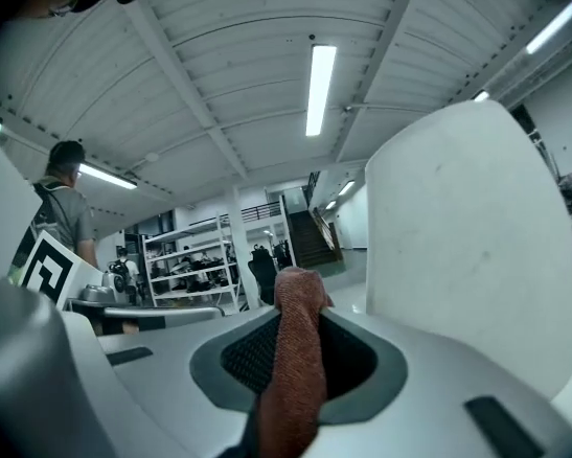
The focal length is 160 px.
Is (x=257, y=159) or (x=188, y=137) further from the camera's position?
(x=257, y=159)

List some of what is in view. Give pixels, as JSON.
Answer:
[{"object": "shade", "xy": [477, 250]}, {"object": "cloth", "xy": [294, 369]}]

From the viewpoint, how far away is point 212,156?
8.286ft

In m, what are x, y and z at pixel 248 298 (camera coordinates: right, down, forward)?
(-0.751, 1.353, 2.919)

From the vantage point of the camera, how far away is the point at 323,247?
5234 mm

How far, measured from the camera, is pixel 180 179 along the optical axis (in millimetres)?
2883

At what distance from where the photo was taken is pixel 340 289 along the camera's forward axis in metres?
2.917

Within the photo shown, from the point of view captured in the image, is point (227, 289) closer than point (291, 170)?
Yes

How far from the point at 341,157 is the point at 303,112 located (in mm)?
1405

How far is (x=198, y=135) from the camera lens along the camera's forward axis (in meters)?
1.840

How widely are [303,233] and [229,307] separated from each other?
3559mm

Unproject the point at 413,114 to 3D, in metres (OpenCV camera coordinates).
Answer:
(2.234, -2.093, 1.936)

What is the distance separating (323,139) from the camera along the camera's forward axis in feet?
8.721

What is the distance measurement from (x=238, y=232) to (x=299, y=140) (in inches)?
82.35

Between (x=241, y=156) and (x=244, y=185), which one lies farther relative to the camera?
(x=244, y=185)

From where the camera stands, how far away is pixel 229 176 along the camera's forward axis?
3276 millimetres

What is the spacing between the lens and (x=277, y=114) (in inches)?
76.28

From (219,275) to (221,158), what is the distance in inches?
91.17
